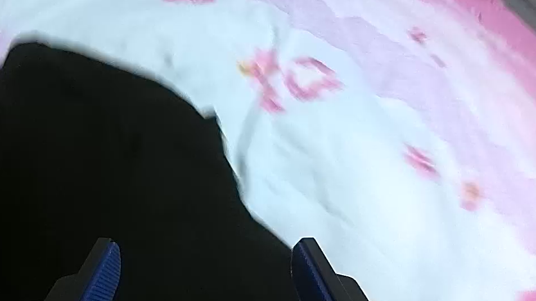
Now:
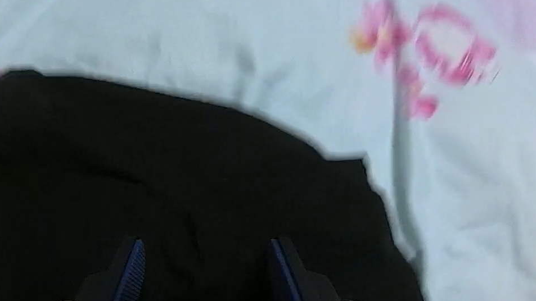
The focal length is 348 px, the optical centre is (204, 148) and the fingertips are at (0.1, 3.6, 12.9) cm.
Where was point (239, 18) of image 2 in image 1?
[175, 41]
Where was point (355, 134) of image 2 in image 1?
[222, 111]
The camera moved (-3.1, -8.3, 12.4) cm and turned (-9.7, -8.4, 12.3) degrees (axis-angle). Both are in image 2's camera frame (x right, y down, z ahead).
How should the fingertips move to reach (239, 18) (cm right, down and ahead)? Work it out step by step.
Match in image 1: (175, 41)
Lens distortion: too large to triangulate
Estimated depth ~ 20.0 cm
Right of the camera ~ 2.2 cm
Down from the camera ~ -8.0 cm
Offset = (right, down, depth) - fingertips = (2.2, -8.0, 20.0) - (0.1, 3.6, 12.9) = (2.1, -11.6, 7.1) cm
Is that point where the fingertips would close? no
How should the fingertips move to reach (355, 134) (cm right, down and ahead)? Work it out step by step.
Match in image 1: (222, 111)
Lens distortion: too large to triangulate
Estimated depth ~ 15.9 cm
Right of the camera ~ 7.4 cm
Down from the camera ~ -0.7 cm
Offset = (right, down, depth) - fingertips = (7.4, -0.7, 15.9) - (0.1, 3.6, 12.9) = (7.3, -4.3, 3.0) cm
Is that point where the fingertips would close? no
